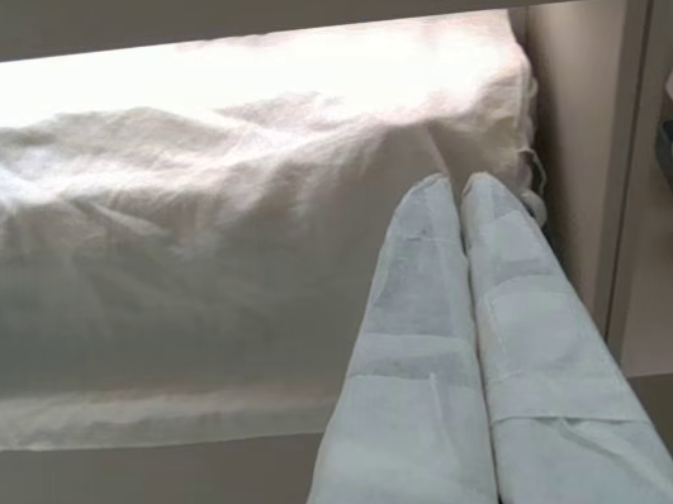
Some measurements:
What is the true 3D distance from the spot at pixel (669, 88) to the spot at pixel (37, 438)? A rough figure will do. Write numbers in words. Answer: seven hundred twenty millimetres
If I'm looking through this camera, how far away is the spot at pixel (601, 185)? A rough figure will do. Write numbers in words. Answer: six hundred twelve millimetres
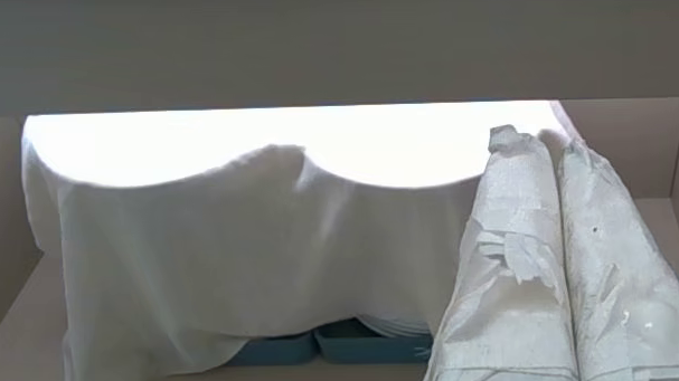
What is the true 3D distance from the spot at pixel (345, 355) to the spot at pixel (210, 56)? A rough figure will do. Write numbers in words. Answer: four hundred twenty-two millimetres
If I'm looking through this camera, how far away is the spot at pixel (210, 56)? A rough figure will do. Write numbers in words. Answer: four hundred sixty millimetres
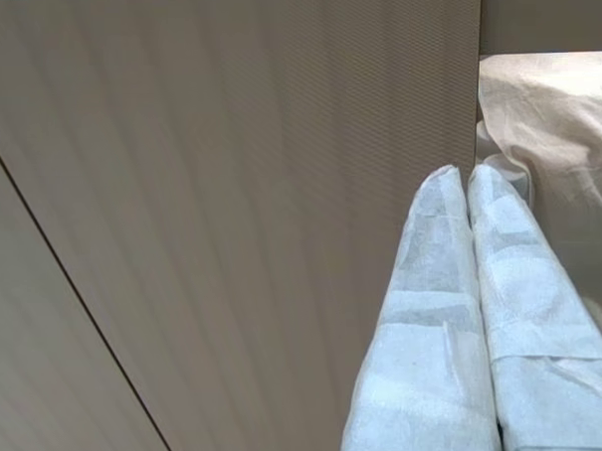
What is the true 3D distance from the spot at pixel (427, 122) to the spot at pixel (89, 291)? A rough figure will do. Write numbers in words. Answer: four hundred eight millimetres
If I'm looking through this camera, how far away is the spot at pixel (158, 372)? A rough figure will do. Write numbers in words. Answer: eight hundred twenty-three millimetres
